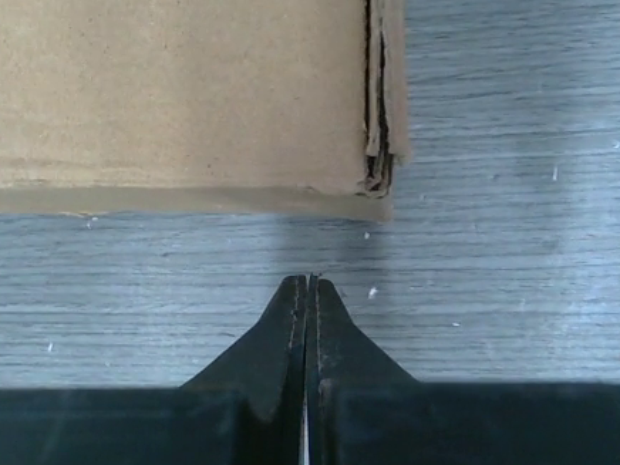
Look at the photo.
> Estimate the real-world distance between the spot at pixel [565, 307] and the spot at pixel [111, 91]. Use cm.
About 13.5cm
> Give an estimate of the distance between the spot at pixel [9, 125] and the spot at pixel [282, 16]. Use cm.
About 6.4cm
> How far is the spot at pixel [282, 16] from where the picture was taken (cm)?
About 10.6cm
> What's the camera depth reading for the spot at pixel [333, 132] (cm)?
About 10.8cm
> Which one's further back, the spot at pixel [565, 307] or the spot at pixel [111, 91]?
The spot at pixel [565, 307]
